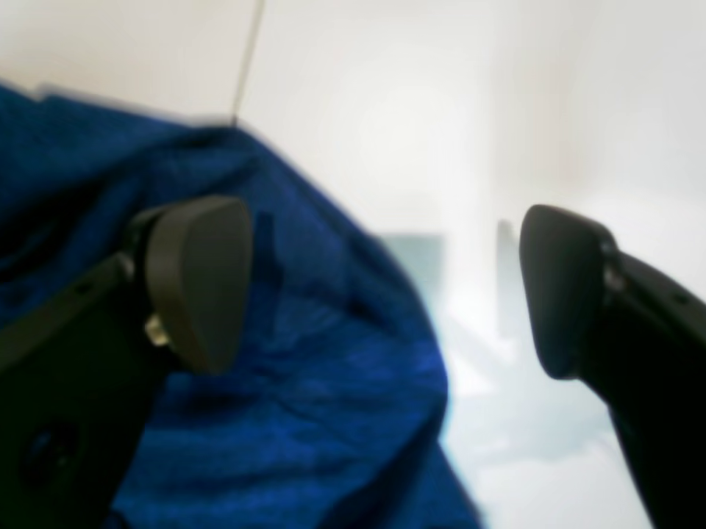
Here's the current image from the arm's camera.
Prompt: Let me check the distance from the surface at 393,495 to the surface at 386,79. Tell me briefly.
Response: ~6.3 inches

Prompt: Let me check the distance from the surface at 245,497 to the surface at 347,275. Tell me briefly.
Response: ~4.0 inches

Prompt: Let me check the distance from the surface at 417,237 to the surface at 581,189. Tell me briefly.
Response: ~2.4 inches

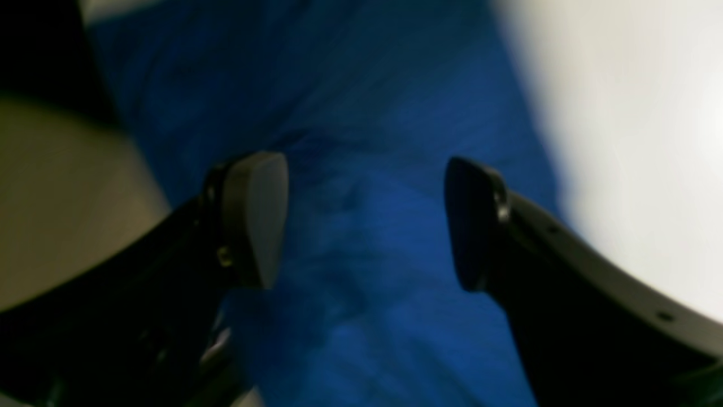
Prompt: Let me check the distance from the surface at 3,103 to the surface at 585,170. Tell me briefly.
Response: ~18.5 inches

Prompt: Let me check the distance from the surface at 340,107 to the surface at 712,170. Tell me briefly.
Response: ~11.9 inches

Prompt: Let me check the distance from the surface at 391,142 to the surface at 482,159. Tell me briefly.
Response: ~2.9 inches

